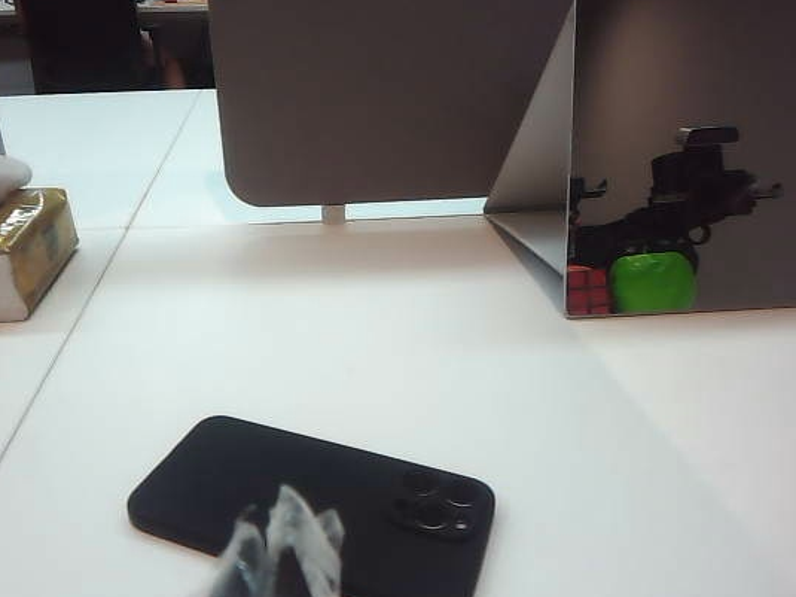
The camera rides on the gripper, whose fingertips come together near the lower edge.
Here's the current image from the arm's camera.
what is distance of the black phone near x=320, y=503 to the camera
Report lengths in centimetres. Tell me briefly. Around 31.3 centimeters.
To get my fingers lined up with the black phone near x=320, y=503, which way and how far do I move sideways? Report lengths in centimetres. Tell me briefly. Something like 0.2 centimeters to the right.
